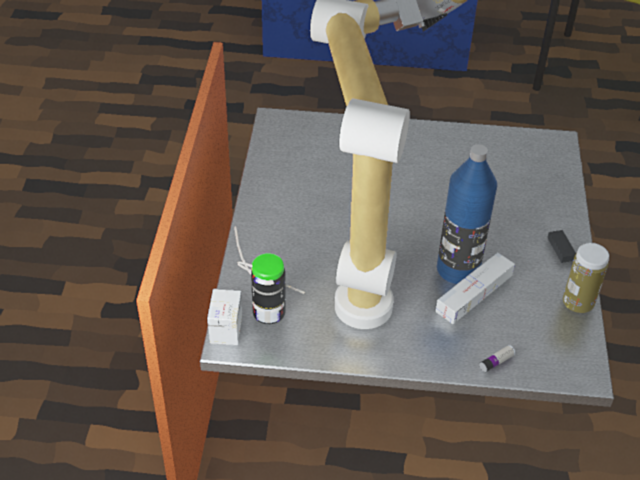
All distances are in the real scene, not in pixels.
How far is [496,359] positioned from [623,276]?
1.222m

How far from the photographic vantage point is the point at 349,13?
6.102 ft

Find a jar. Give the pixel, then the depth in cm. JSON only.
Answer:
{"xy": [268, 288], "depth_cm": 180.4}

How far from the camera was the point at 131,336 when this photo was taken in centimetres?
269.6

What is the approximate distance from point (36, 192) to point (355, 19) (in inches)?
62.13

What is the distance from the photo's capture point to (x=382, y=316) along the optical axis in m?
1.866

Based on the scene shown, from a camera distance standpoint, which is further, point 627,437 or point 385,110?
point 627,437

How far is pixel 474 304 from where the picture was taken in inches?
75.52

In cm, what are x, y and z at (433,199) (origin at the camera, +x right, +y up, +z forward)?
(24.4, 8.7, 213.7)

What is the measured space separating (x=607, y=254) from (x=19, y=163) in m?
2.029

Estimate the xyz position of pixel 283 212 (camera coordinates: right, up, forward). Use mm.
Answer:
(-77, 58, 2099)

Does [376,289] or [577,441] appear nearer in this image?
[376,289]

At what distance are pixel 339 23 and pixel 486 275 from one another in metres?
0.560

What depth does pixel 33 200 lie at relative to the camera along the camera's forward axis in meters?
3.063

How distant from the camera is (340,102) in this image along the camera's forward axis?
11.287 feet

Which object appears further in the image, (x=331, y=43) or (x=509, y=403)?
(x=509, y=403)

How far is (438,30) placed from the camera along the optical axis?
11.381 ft

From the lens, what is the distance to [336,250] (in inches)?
79.69
